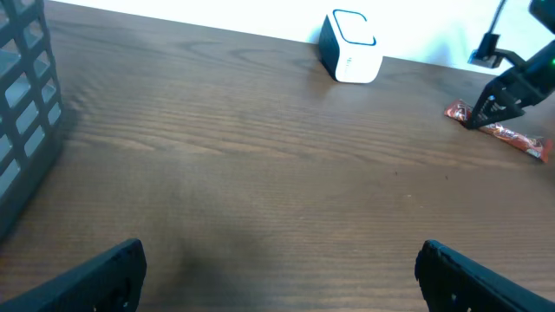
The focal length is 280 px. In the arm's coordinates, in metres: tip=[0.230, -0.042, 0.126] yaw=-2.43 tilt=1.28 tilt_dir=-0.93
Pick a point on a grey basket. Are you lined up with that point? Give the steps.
Grey basket: pixel (31, 108)
Spot straight below the gripper: below the image
Offset right in the image ~ -0.169 m
Offset up in the image ~ 0.122 m
Image right, in the arm's axes = (cos(yaw), sin(yaw)) = (cos(-2.43), sin(-2.43)) = (-0.757, -0.653)
Image up, in the arm's axes = (-sin(yaw), cos(yaw)) = (0.653, -0.757)
Move = offset right * image right + offset up * image up = -0.169 * (-0.757, -0.653) + 0.122 * (0.653, -0.757) = (0.208, 0.018) m
Target = tip + move = (0.230, -0.042) + (0.208, 0.018) = (0.438, -0.024) m
Distance to move = sqrt(0.208**2 + 0.018**2) = 0.209 m
Lined up (within 0.02 m)? 0.209 >= 0.02, so no
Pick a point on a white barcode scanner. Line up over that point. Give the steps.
White barcode scanner: pixel (349, 44)
Spot straight below the gripper: below the image
Offset right in the image ~ 0.133 m
Offset up in the image ~ 0.421 m
Image right, in the arm's axes = (cos(yaw), sin(yaw)) = (cos(-2.43), sin(-2.43)) = (-0.757, -0.653)
Image up, in the arm's axes = (-sin(yaw), cos(yaw)) = (0.653, -0.757)
Move = offset right * image right + offset up * image up = 0.133 * (-0.757, -0.653) + 0.421 * (0.653, -0.757) = (0.174, -0.406) m
Target = tip + move = (0.230, -0.042) + (0.174, -0.406) = (0.404, -0.448) m
Distance to move = sqrt(0.174**2 + (-0.406)**2) = 0.442 m
Lined up already (within 0.02 m)? 0.442 >= 0.02, so no
